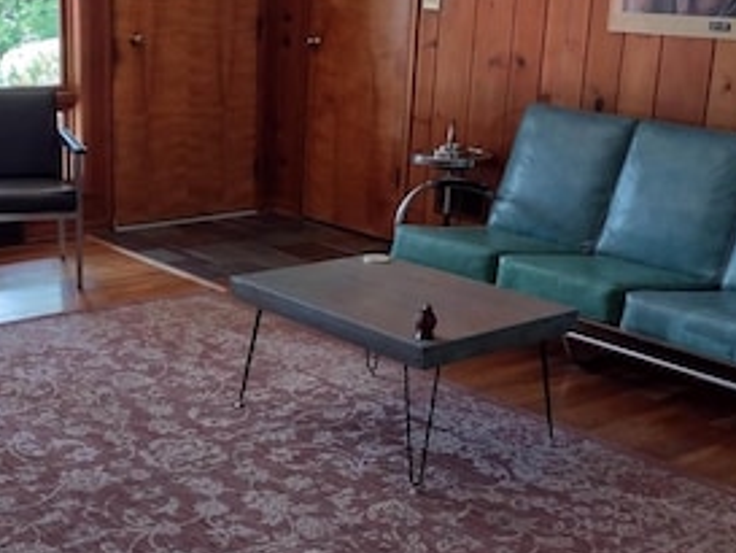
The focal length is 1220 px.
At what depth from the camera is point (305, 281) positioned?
3817 millimetres

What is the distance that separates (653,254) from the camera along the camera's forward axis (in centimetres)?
459

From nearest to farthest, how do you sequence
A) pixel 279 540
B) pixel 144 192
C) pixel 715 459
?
pixel 279 540 < pixel 715 459 < pixel 144 192

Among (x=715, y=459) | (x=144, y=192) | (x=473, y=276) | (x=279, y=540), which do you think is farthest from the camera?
(x=144, y=192)

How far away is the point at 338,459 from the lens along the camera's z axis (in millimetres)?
3533

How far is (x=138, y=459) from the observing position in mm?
3433

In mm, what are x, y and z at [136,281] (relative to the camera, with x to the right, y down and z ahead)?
(-1026, 24, 5332)

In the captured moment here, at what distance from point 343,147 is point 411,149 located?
1.64 ft

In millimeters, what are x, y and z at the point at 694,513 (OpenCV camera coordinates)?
(865, 635, 3337)

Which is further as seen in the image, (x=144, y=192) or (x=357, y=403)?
(x=144, y=192)

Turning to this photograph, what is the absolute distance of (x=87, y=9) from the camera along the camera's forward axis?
594cm

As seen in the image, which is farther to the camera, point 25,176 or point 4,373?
point 25,176

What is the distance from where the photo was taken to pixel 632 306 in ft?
13.3

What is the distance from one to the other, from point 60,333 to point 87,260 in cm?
119

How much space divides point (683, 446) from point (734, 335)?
14.6 inches

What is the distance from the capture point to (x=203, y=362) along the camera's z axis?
14.1 feet

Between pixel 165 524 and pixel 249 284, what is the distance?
0.95 metres

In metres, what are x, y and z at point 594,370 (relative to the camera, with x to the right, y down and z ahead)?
(0.82, 0.34, 4.52)

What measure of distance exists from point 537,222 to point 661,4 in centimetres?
96

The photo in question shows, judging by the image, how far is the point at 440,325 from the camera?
3427 millimetres

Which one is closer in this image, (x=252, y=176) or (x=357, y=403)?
(x=357, y=403)

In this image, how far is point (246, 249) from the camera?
236 inches

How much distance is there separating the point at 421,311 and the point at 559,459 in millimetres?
627
